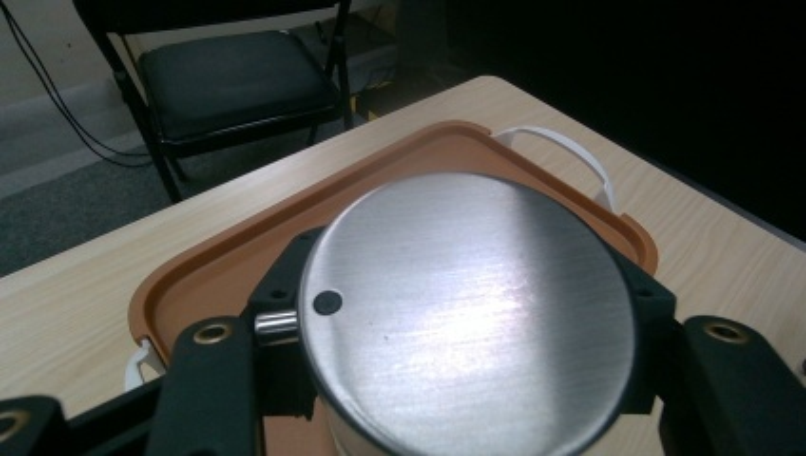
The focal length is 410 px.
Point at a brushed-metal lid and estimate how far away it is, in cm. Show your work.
Pixel: (468, 329)
Endpoints: (299, 313), (632, 313)
Span in the image = 632 - 299 = 333 px
Real span ≈ 5.7 cm
Distance from the camera = focal length × real span / span in the image = 410 × 5.7 / 333 = 7.0 cm
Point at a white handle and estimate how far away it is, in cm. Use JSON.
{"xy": [605, 200], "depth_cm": 25.9}
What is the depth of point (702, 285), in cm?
35.0
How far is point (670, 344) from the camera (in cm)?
7.6
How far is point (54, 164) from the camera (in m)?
1.304
